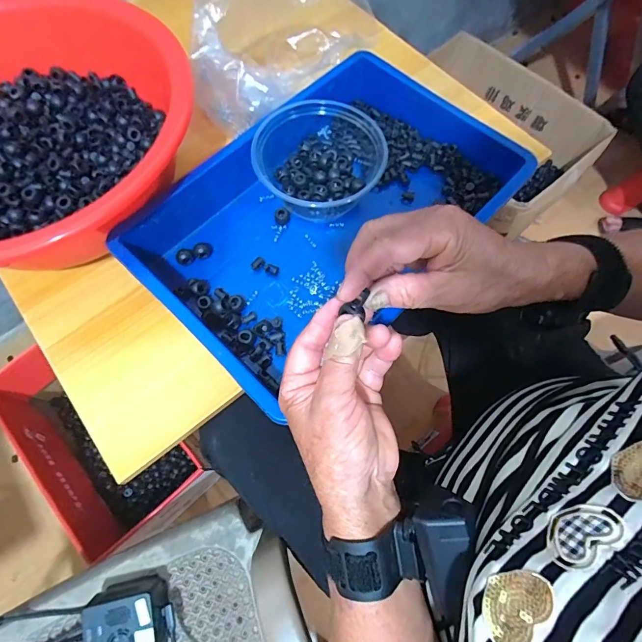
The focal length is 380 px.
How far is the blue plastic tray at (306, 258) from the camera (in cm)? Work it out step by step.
Endpoints: (194, 338), (438, 96)
Real size ≈ 36.1 cm
Apparent size = √((438 − 194)² + (338 − 96)²) = 344 px
Distance = focal length × real size ÷ apparent size = 380 × 36.1 ÷ 344 = 39.9 cm
